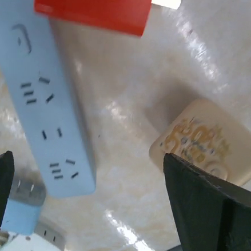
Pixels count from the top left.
sideways move needed to align with the blue strip at <36, 99>? Roughly is fine. left: 4 cm
From this vantage point, how far off is the blue strip at <36, 99>? Roughly is fine. 18 cm
